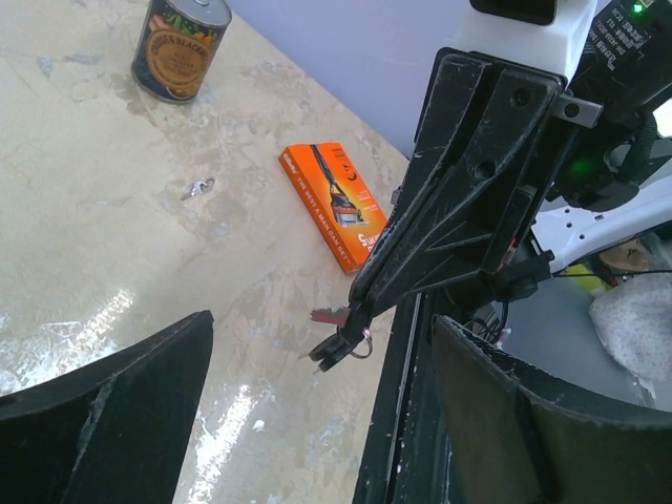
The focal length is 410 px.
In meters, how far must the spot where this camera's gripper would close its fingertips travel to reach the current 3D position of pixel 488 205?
0.109

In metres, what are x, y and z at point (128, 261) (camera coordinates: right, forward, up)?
(-0.183, 0.347, -0.006)

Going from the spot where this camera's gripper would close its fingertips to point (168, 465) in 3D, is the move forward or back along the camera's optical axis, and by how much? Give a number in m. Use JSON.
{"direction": "back", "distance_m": 0.039}

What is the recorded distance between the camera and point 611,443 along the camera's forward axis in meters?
0.051

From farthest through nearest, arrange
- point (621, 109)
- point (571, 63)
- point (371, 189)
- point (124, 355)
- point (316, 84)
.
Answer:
point (316, 84)
point (371, 189)
point (621, 109)
point (571, 63)
point (124, 355)

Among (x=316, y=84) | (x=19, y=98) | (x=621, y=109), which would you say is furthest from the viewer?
(x=316, y=84)

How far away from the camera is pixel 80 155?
1.207 feet

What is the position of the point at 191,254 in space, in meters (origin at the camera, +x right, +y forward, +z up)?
(-0.143, 0.385, 0.001)

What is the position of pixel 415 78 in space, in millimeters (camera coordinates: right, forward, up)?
(120, 675, 293)

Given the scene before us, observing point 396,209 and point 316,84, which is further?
point 316,84

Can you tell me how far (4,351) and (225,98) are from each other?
372mm

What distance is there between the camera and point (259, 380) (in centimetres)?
36.4

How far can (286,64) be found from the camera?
643 millimetres

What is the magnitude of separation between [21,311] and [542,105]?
1.137 feet

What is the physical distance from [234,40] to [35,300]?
1.523 ft

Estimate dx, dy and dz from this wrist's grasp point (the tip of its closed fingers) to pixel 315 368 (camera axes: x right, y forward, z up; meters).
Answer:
(-0.019, 0.256, -0.087)

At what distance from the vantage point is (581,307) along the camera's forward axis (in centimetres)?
82.0

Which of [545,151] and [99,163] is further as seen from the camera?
[99,163]

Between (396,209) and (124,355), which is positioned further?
(396,209)

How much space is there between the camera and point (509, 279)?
50.1 cm

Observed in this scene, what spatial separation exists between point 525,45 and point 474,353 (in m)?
0.149

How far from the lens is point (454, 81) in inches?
7.32

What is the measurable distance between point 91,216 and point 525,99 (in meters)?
0.342

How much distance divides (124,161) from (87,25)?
7.30 inches

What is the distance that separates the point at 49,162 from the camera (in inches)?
13.74

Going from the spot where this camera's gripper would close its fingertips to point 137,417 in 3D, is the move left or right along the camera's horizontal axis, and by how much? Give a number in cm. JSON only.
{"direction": "left", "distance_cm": 3.9}

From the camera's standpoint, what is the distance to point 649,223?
1.419ft
